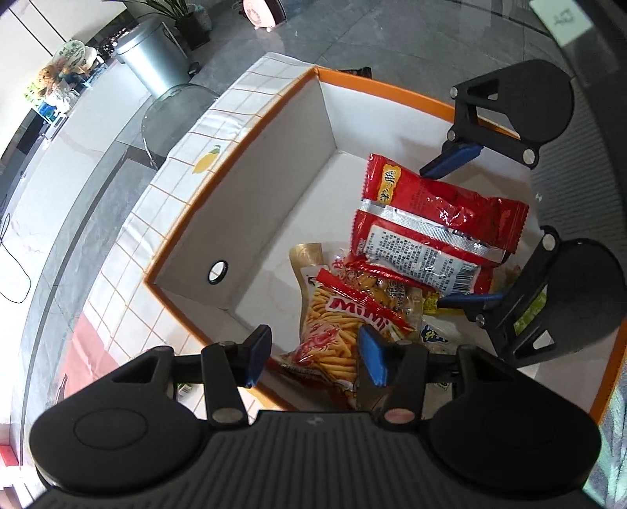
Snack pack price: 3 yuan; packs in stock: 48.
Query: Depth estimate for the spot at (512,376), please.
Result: 0.067 m
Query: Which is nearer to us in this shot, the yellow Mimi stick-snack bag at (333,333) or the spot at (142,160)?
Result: the yellow Mimi stick-snack bag at (333,333)
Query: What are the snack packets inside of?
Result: An orange-rimmed storage box
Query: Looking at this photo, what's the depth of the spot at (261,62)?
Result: 0.412 m
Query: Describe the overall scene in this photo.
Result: An open storage box with a white interior holds several packaged snacks, seen from above. Black gripper parts with blue tips reach in from the bottom and the right. Around the box are a grey tiled floor, a metal bin and a cluttered white surface.
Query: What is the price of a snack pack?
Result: 3 yuan
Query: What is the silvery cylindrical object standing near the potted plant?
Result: A trash bin
